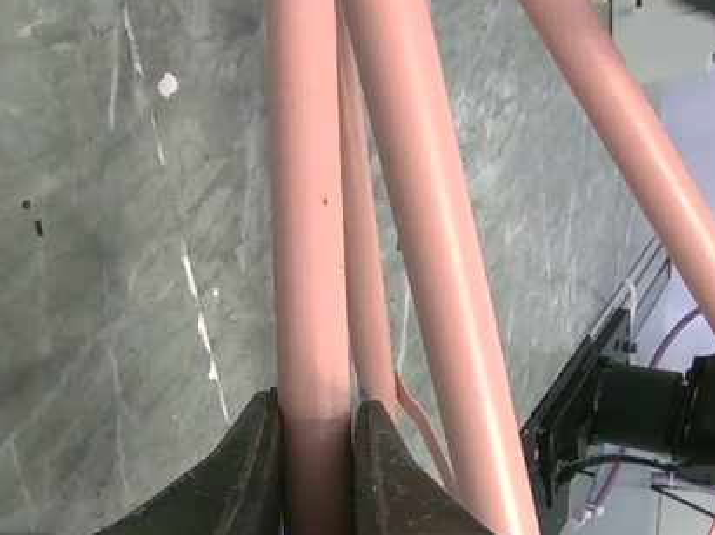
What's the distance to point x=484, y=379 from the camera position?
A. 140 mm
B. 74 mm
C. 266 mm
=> A
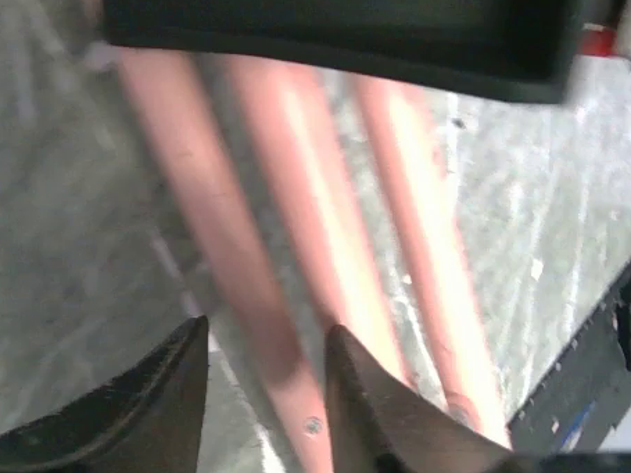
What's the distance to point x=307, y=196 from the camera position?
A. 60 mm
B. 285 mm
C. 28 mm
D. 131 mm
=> D
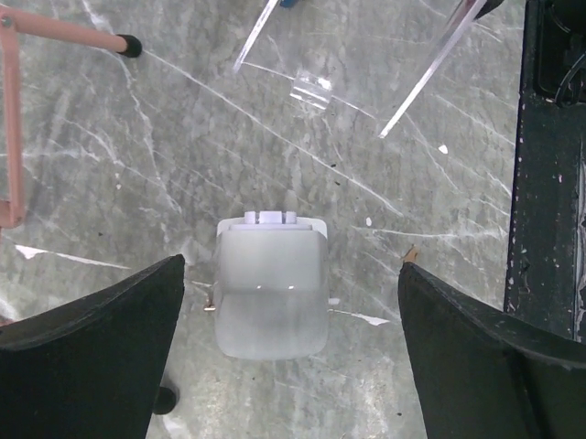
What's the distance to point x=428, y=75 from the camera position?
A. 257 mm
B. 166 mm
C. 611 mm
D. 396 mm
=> D
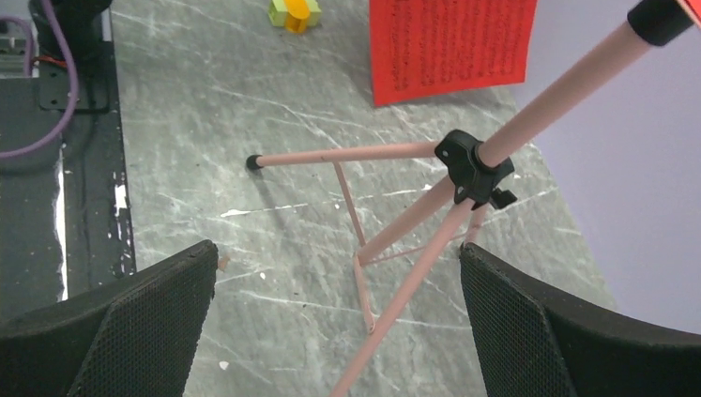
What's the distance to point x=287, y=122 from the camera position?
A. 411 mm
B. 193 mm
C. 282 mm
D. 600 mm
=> D
